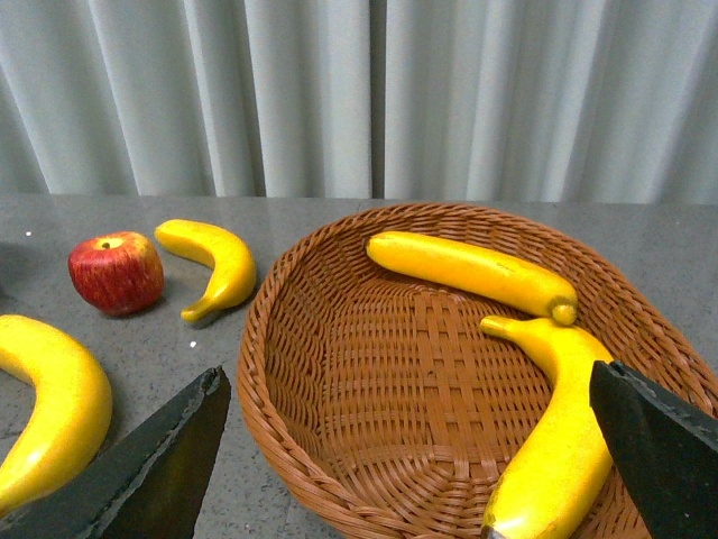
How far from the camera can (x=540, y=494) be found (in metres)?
0.192

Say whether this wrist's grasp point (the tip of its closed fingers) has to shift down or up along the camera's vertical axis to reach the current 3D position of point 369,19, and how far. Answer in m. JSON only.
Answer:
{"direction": "up", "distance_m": 0.330}

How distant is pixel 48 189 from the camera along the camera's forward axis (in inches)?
26.47

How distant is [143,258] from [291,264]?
0.451ft

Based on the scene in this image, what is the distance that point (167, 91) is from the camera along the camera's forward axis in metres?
0.608

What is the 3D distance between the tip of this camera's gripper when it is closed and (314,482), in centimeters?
10.1

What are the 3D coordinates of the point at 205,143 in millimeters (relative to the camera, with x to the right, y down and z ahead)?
(-226, -194, 654)

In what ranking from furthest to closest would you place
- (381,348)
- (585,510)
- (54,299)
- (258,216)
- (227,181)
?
(227,181), (258,216), (54,299), (381,348), (585,510)

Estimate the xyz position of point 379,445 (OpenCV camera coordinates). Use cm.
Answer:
(1.2, 10.0, 26.2)

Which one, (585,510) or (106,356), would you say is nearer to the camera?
(585,510)

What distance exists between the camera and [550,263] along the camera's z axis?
0.375 metres

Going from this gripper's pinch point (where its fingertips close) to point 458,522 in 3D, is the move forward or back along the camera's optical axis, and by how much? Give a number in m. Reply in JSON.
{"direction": "forward", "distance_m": 0.121}

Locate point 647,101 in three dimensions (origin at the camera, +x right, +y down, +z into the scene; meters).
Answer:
(0.374, -0.225, 0.574)

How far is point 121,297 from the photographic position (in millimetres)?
370

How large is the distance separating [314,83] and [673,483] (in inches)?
23.76

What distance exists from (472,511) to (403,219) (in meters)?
0.260

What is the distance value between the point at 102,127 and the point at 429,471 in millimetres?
666

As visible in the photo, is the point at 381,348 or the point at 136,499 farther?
the point at 381,348

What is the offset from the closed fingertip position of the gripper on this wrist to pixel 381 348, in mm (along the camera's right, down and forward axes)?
(9, 33, 235)

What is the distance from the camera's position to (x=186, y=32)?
58.1 cm

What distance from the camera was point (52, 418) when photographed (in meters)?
0.245

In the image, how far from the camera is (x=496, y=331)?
33.6 cm

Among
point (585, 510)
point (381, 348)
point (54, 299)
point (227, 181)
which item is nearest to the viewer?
point (585, 510)

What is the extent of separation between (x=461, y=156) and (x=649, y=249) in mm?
263

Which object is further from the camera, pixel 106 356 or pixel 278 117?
pixel 278 117

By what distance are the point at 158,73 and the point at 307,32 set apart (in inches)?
8.23

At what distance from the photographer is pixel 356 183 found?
639mm
